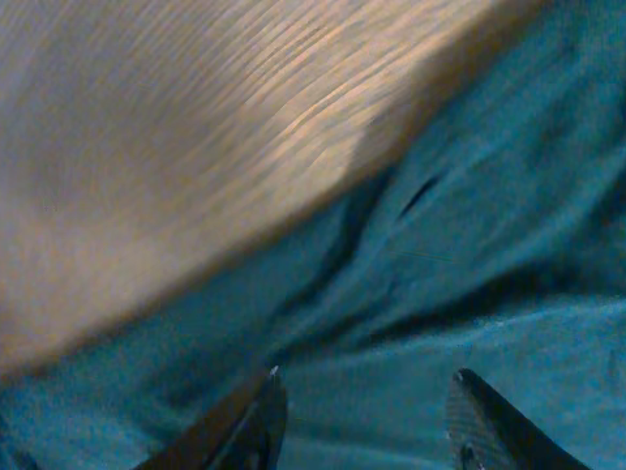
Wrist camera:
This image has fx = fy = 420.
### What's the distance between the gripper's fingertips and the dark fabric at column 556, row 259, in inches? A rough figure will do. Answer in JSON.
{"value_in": 4}

